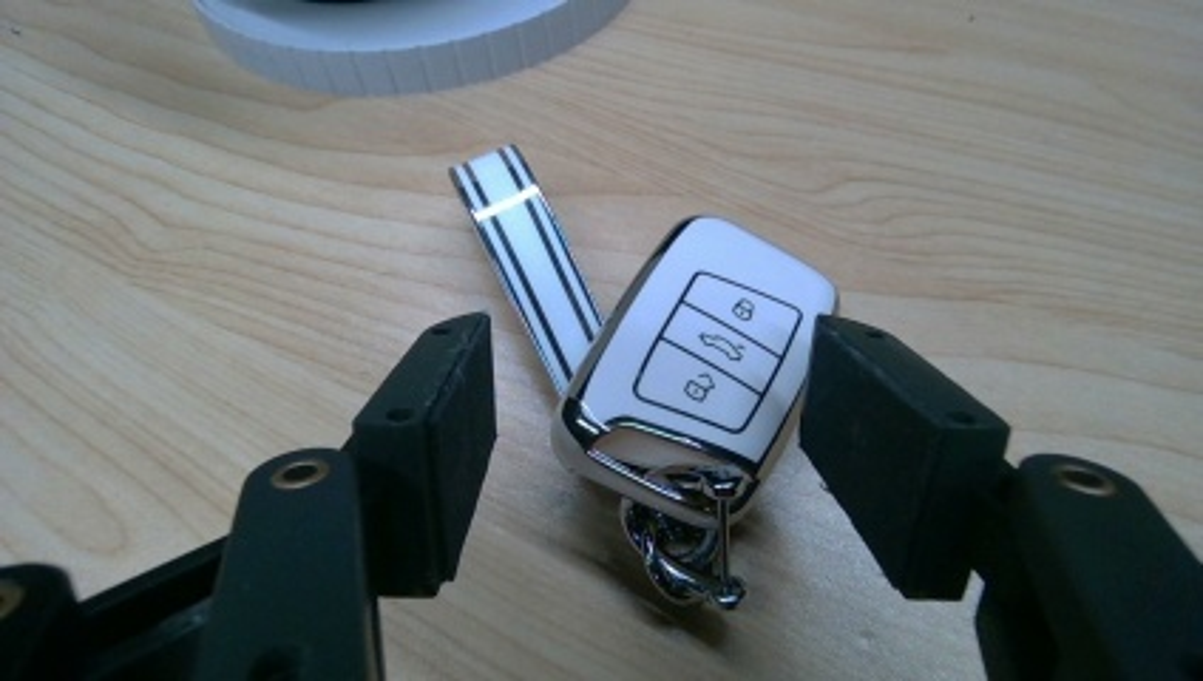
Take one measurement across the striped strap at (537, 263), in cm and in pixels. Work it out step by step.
Physical span ~ 1.6 cm
Opposite edges: (500, 282), (569, 249)
Span in the image = sqrt((569 - 500)**2 + (282 - 249)**2) = 76 px
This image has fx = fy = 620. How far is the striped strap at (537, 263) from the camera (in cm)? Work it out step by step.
Depth = focal length * physical span / span in the image = 620 * 1.6 / 76 = 13.1 cm
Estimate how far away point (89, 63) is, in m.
0.21
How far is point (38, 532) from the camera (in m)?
0.12
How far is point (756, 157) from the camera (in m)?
0.17
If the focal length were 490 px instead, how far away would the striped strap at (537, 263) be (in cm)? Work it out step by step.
Depth = focal length * physical span / span in the image = 490 * 1.6 / 76 = 10.3 cm
